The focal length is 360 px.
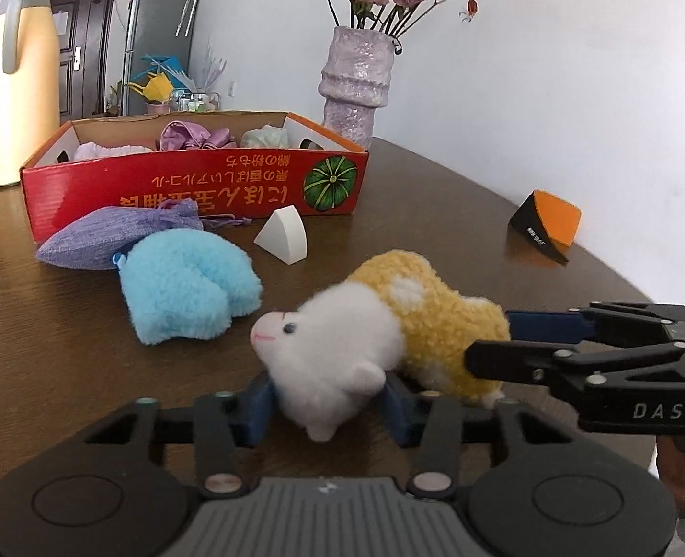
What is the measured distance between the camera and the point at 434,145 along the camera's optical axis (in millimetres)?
752

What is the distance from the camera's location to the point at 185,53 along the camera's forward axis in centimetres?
233.1

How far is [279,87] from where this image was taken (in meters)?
1.295

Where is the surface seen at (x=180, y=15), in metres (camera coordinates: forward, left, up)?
(2.089, 1.273, 2.138)

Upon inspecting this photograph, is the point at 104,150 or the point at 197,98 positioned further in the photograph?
the point at 197,98

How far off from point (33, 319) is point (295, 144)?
1.309ft

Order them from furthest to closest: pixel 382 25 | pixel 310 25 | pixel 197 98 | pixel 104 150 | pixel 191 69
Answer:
1. pixel 191 69
2. pixel 197 98
3. pixel 310 25
4. pixel 382 25
5. pixel 104 150

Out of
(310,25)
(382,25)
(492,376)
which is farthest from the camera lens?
(310,25)

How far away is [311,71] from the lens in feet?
3.647

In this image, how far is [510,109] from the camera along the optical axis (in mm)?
578

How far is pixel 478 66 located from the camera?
603 mm

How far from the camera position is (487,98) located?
0.612 meters

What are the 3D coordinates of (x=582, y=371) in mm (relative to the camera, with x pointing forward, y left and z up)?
(110, -91, -34)

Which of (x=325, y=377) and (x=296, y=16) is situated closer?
(x=325, y=377)

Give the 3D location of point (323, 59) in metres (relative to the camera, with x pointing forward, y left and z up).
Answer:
(1.046, 0.059, 0.737)

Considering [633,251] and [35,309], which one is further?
[633,251]

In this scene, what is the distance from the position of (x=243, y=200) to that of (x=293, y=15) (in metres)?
1.268

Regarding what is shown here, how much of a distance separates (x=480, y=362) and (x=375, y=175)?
0.432 meters

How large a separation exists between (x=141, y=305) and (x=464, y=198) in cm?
50.9

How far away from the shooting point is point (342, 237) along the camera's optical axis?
33.5cm

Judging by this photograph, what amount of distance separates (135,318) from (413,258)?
0.499 ft

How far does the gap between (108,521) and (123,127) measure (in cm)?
49.8

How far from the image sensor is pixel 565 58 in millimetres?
450
